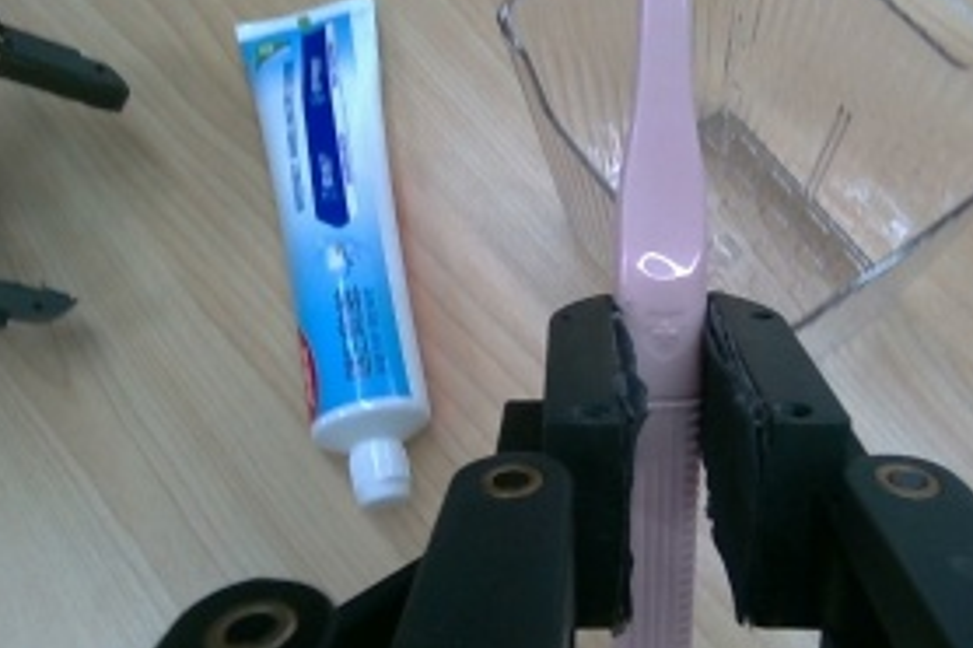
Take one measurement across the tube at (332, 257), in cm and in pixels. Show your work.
Real size ≈ 3.7 cm
Endpoints: (287, 266), (397, 245)
Apparent size = √((397 - 287)² + (266 - 245)²) = 112 px
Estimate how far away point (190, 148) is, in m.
0.31
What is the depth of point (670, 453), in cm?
9.9
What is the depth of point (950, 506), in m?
0.07
